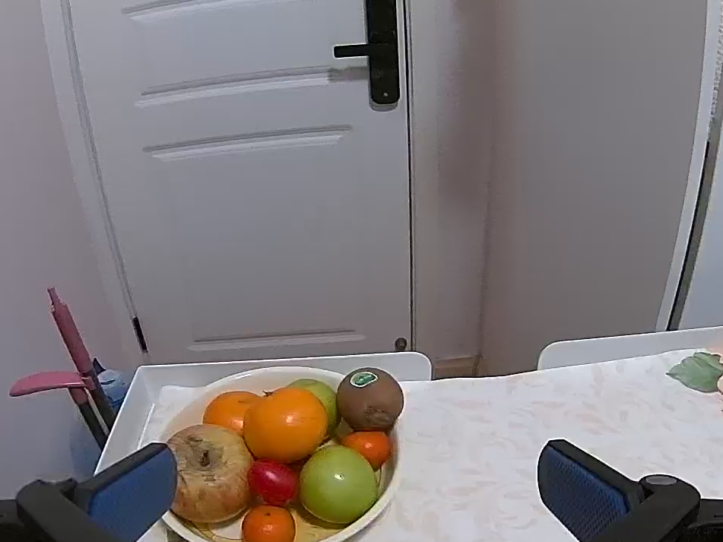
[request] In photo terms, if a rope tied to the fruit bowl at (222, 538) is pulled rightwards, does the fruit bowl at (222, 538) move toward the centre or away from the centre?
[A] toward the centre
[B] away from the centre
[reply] A
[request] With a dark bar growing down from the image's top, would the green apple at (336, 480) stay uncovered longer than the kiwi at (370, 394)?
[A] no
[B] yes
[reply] B
